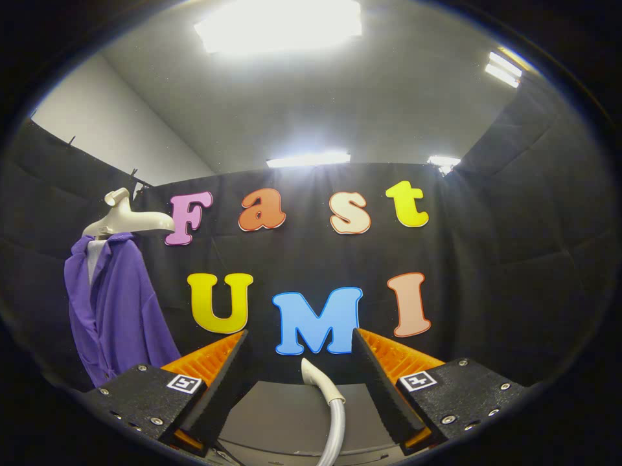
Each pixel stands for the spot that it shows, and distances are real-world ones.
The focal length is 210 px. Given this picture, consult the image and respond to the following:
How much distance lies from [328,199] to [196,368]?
3.089 ft

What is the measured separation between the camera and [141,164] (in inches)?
58.91

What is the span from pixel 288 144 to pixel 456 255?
2.71 m

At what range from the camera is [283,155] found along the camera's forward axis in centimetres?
300.3

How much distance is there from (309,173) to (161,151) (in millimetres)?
1992

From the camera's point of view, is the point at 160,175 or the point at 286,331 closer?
the point at 286,331

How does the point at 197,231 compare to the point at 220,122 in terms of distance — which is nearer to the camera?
the point at 197,231

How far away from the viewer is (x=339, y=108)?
2056 mm

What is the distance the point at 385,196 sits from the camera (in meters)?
0.93

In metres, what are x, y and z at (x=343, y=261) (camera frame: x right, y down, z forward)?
(0.131, 0.128, 0.832)

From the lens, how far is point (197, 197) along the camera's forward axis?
1002 mm

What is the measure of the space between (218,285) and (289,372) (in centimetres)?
52.0

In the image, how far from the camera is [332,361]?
66.4cm

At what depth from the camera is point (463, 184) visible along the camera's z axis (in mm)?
695

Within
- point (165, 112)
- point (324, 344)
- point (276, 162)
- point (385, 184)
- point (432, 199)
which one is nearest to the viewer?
point (324, 344)

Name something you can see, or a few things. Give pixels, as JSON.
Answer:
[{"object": "pale curved steamer handle", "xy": [319, 382]}, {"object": "grey ribbed hose", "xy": [335, 433]}, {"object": "purple garment", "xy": [116, 310]}, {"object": "cream hanger", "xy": [129, 220]}]

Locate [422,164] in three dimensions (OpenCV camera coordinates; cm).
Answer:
(58.7, -41.6, 95.9)

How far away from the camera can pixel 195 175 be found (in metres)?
2.57
